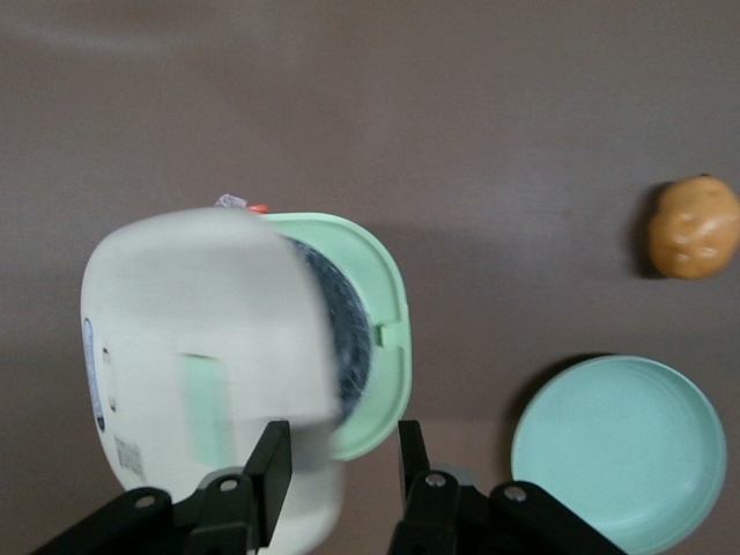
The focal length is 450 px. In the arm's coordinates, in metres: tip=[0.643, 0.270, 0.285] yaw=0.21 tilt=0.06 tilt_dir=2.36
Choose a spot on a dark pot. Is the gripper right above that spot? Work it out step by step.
Dark pot: pixel (347, 324)
Spot straight below the gripper: (365, 355)
Gap right in the image ≈ -0.009 m
Gap up in the image ≈ 0.018 m
Image right, in the arm's axes = (cos(yaw), sin(yaw)) = (cos(0.21), sin(0.21)) = (0.978, 0.208)
Image up, in the arm's axes = (-sin(yaw), cos(yaw)) = (-0.208, 0.978)
Move = gap right · image right + gap up · image up = -0.009 · (0.978, 0.208) + 0.018 · (-0.208, 0.978) = (-0.013, 0.016) m
Target = tip + move = (0.643, 0.270) + (-0.013, 0.016) = (0.630, 0.286) m
Length of the move = √((-0.013)² + 0.016²) = 0.021 m
Lined up (within 0.02 m)? 0.021 ≥ 0.02, so no
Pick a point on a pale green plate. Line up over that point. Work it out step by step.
Pale green plate: pixel (619, 451)
Spot straight below the gripper: (365, 355)
Gap right in the image ≈ 0.233 m
Gap up in the image ≈ -0.143 m
Image right, in the arm's axes = (cos(yaw), sin(yaw)) = (cos(0.21), sin(0.21)) = (0.978, 0.208)
Image up, in the arm's axes = (-sin(yaw), cos(yaw)) = (-0.208, 0.978)
Move = gap right · image right + gap up · image up = 0.233 · (0.978, 0.208) + (-0.143) · (-0.208, 0.978) = (0.258, -0.091) m
Target = tip + move = (0.643, 0.270) + (0.258, -0.091) = (0.901, 0.179) m
Length of the move = √(0.258² + (-0.091)²) = 0.274 m
Already lined up (within 0.02 m)? 0.274 ≥ 0.02, so no
